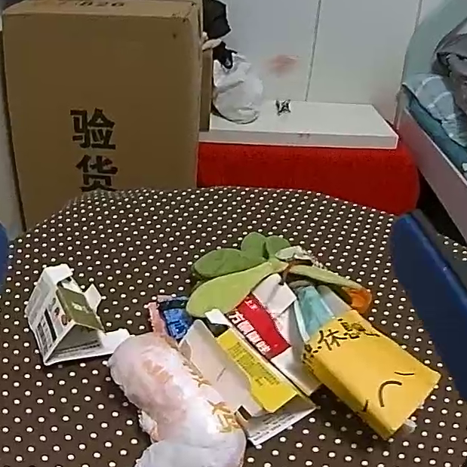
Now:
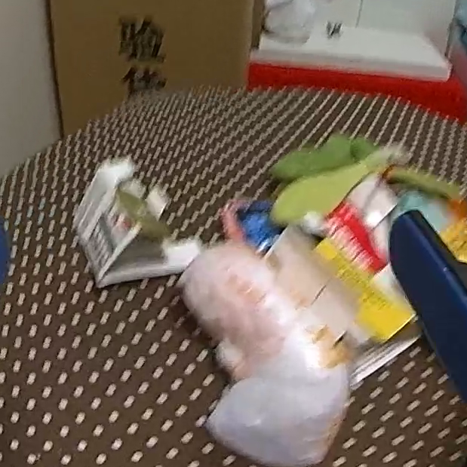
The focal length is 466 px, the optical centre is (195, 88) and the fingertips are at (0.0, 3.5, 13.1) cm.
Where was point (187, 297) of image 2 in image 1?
[114, 375]
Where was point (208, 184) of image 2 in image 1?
[138, 281]
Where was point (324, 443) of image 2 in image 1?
out of view
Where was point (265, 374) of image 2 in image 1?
[173, 437]
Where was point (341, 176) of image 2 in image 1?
[249, 273]
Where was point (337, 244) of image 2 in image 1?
[241, 333]
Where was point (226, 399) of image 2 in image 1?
[145, 456]
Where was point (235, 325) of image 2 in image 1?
[150, 399]
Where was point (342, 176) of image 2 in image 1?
[250, 274]
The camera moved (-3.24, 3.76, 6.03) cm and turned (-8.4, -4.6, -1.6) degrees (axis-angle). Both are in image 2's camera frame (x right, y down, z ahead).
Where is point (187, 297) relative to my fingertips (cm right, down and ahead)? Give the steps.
Match in image 1: (114, 375)
Lens distortion: too large to triangulate
Depth by eye: about 23.2 cm
Right of the camera: about -0.5 cm
Down from the camera: about 11.2 cm
Offset = (right, down, depth) - fingertips = (-0.5, 11.2, 23.2) - (0.0, 3.5, 13.1) = (-0.5, 7.7, 10.1) cm
Would the fingertips close on that exact spot? no
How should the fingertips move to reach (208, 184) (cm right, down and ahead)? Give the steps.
Match in image 1: (138, 281)
Lens distortion: too large to triangulate
Depth by eye: about 36.4 cm
Right of the camera: about 1.0 cm
Down from the camera: about 7.7 cm
Offset = (right, down, depth) - fingertips = (1.0, 7.7, 36.4) - (0.0, 3.5, 13.1) = (1.0, 4.2, 23.3) cm
Would the fingertips close on that exact spot? no
